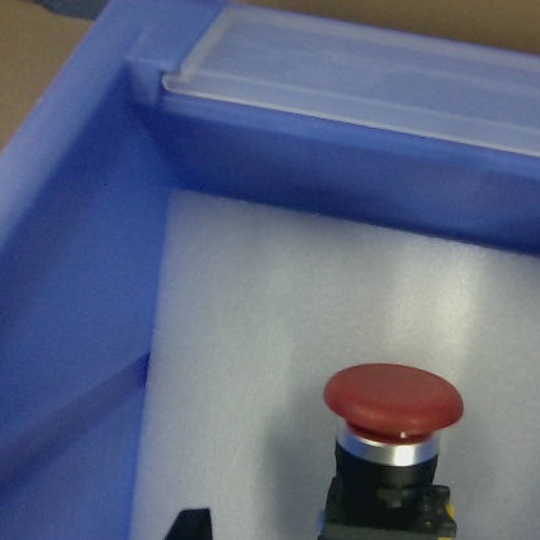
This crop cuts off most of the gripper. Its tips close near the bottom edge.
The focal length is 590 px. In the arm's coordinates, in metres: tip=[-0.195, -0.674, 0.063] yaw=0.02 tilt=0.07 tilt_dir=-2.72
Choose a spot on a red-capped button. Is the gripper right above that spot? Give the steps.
Red-capped button: at (392, 402)
Where the gripper would land: (390, 509)
Offset right in the picture ≈ 0.001 m
Offset up in the picture ≈ 0.031 m
Picture right, in the arm's axes = (cos(yaw), sin(yaw)) = (cos(0.02), sin(0.02)) = (1.000, 0.020)
Picture up, in the arm's axes = (-sin(yaw), cos(yaw)) = (-0.020, 1.000)
Move = offset right × picture right + offset up × picture up = 0.001 × (1.000, 0.020) + 0.031 × (-0.020, 1.000) = (0.000, 0.031) m
Goal = tip + move = (-0.195, -0.674) + (0.000, 0.031) = (-0.195, -0.643) m
Distance to move = √(0.000² + 0.031²) = 0.031 m
Lined up (within 0.02 m)? 0.031 ≥ 0.02, so no
